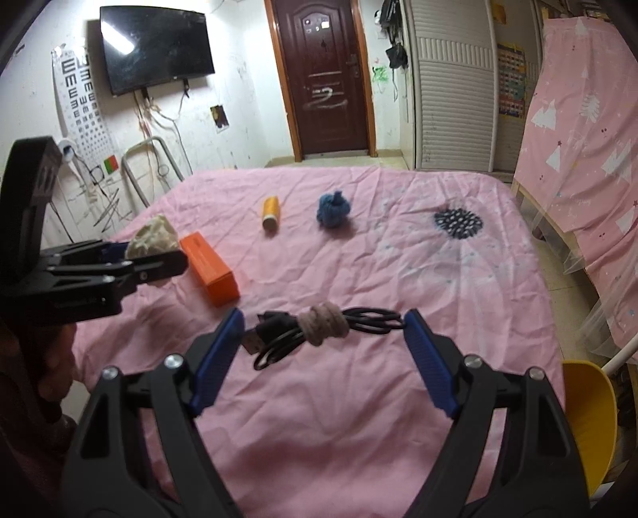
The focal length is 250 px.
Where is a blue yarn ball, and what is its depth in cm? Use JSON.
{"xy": [333, 211], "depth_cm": 22.6}
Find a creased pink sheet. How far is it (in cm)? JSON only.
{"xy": [337, 430], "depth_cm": 10.0}
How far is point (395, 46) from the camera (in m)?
1.32
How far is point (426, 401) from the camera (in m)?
0.10
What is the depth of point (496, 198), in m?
0.24
